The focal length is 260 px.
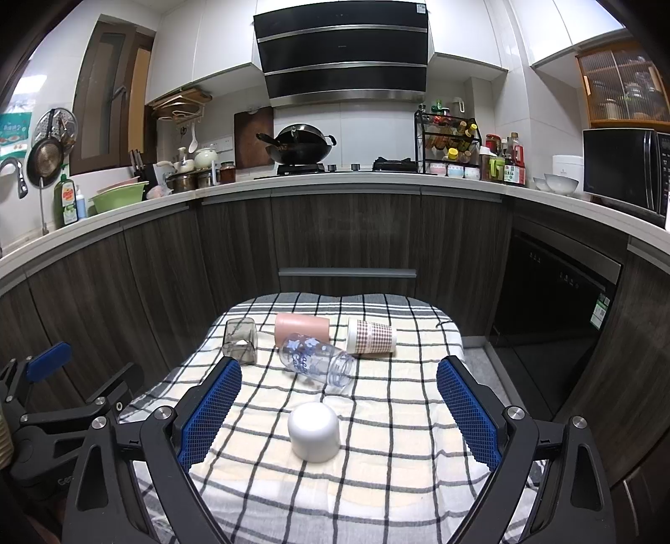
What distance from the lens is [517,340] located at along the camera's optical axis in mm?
840

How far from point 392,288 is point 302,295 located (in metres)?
0.475

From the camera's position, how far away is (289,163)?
115.3 cm

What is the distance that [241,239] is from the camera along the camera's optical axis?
1.076 meters

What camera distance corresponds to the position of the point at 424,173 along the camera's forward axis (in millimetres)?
1176

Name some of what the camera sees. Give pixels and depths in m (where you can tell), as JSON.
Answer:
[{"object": "clear square glass", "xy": [240, 340]}, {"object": "white cup", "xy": [314, 431], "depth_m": 0.270}, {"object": "checked cloth", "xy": [377, 473], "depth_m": 0.267}, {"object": "pink cup", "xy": [302, 329], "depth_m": 0.497}, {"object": "clear printed glass", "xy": [316, 362]}, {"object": "checked paper cup", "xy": [372, 336], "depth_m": 0.477}]

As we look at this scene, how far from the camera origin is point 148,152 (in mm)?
1206

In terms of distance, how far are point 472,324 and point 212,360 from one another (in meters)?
1.114

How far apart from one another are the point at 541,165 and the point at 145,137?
2.290 metres

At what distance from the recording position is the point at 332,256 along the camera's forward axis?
1072mm

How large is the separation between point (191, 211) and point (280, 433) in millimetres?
1054

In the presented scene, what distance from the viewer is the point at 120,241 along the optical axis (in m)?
0.608

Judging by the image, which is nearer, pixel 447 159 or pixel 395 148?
pixel 447 159

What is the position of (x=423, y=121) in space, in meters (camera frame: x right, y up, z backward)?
(0.454, 0.899, -1.128)

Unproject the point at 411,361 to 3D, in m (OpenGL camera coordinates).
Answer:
(0.141, -0.145, -0.476)

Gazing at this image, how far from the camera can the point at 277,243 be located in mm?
1070

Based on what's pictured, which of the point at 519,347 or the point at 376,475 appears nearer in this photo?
the point at 376,475

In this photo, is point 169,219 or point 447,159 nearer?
point 169,219
